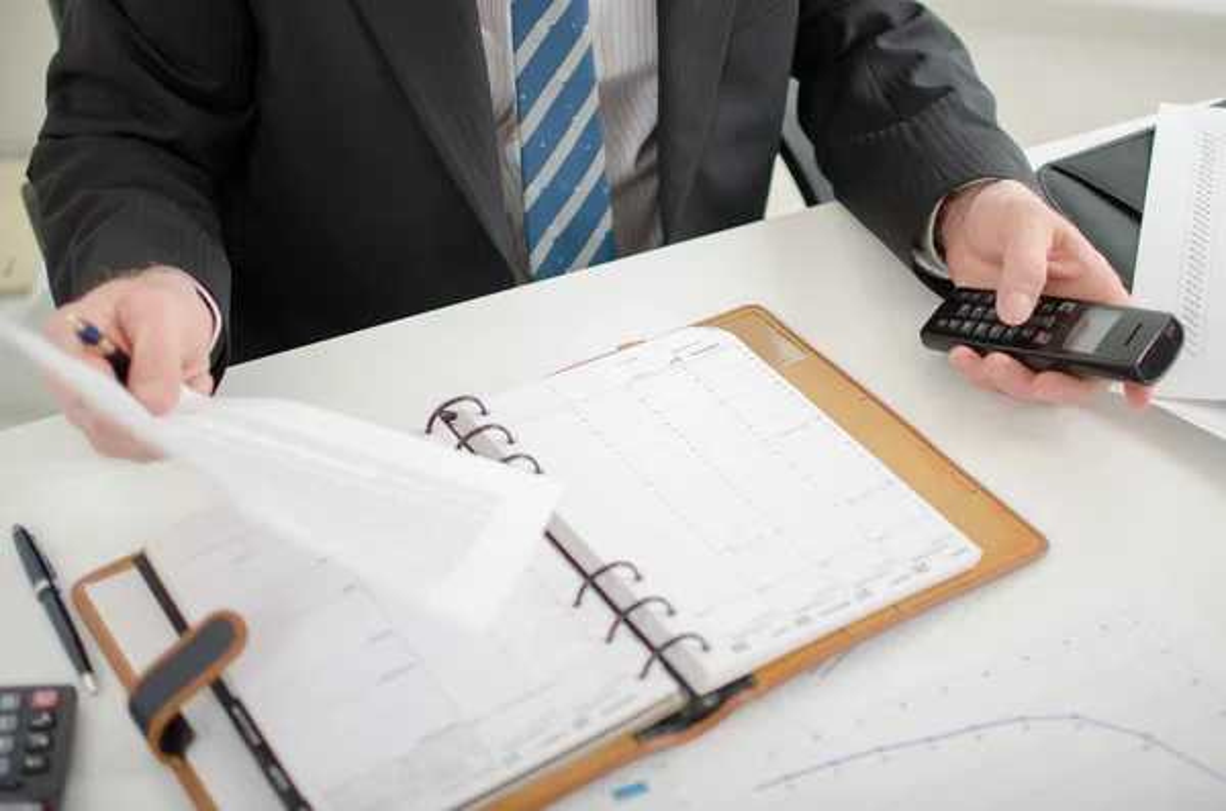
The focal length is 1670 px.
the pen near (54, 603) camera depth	80cm
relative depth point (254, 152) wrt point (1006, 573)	23cm
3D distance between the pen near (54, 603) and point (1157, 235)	68cm
